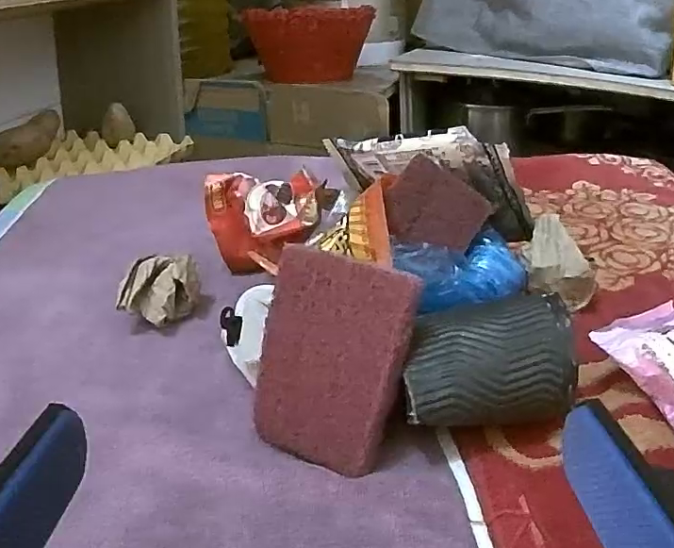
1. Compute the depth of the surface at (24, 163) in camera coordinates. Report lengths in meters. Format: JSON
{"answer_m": 0.78}
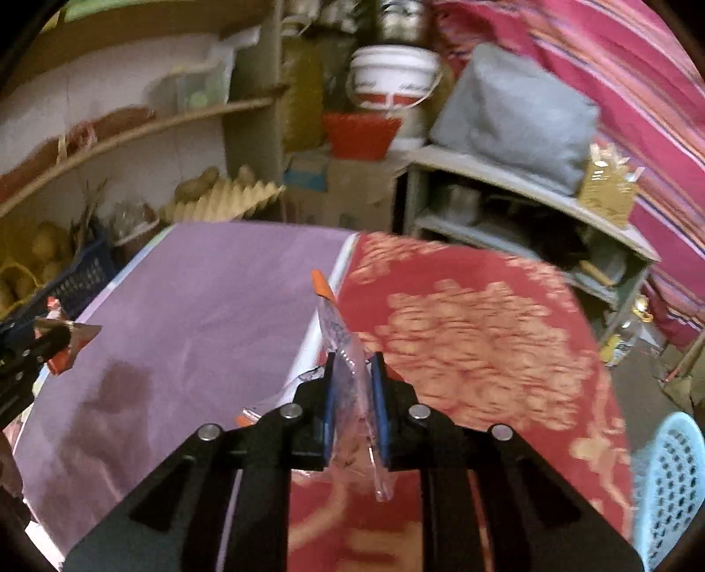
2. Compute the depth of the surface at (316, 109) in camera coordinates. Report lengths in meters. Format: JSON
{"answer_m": 0.76}
